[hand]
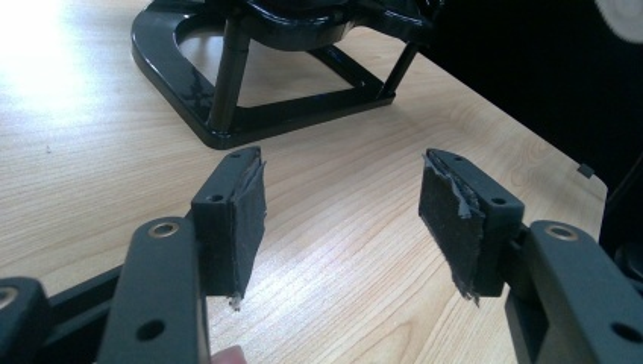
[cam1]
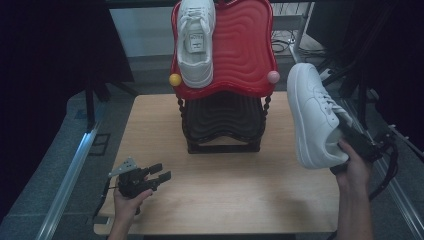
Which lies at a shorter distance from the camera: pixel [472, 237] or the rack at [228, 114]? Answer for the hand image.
Pixel [472, 237]

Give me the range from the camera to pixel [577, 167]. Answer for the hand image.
52.4 cm

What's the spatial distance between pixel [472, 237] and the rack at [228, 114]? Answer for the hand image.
19.5 cm

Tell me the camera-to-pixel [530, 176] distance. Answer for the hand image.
42.6 cm

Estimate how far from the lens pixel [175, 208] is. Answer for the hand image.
19.8 cm

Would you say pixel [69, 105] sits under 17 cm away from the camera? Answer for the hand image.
No

